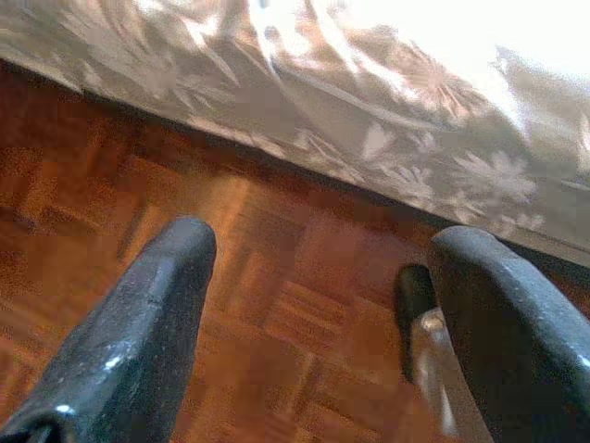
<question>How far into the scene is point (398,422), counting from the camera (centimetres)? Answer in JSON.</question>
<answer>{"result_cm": 65.4}</answer>
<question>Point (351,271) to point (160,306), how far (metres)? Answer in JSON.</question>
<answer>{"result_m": 0.634}</answer>
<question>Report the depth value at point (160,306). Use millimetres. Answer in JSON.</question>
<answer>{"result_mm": 63}</answer>
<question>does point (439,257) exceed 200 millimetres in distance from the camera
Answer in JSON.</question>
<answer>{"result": false}</answer>
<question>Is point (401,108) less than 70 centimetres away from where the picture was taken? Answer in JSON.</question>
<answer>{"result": true}</answer>
